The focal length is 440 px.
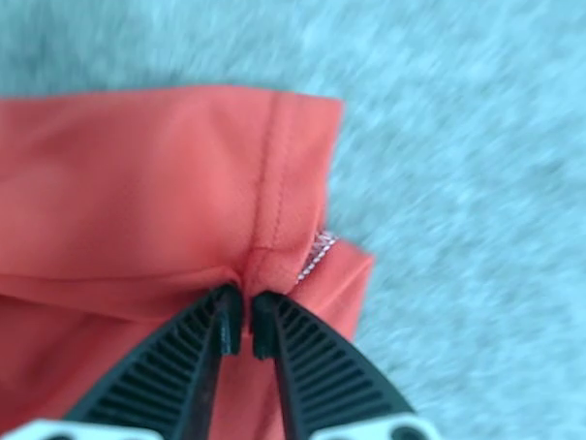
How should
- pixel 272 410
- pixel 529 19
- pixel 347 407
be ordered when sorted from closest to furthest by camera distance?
pixel 347 407
pixel 272 410
pixel 529 19

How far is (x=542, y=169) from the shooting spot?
0.141 m

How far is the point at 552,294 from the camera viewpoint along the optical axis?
0.135 meters

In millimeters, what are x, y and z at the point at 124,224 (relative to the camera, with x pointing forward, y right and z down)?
(129, -49, 1)

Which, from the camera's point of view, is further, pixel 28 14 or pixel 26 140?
pixel 28 14

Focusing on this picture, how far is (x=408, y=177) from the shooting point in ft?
0.464

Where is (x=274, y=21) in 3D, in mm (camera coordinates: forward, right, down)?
(150, -6, -68)

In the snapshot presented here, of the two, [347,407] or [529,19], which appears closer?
[347,407]

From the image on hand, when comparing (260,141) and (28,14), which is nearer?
(260,141)

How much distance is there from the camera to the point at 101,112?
132mm

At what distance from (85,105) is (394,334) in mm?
117

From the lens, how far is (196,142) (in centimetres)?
12.9

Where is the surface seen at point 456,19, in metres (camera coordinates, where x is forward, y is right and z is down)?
(0.148, 0.055, -0.067)

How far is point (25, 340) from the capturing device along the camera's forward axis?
129 millimetres

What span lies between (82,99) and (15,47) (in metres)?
0.045

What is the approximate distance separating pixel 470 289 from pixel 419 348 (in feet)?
0.078

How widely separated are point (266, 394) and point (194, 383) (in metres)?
0.039

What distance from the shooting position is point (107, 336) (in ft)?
0.426

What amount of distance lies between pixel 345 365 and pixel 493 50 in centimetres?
11.6

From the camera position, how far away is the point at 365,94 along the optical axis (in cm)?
14.6

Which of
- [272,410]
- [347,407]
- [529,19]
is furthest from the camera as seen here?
[529,19]

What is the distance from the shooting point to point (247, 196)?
130mm
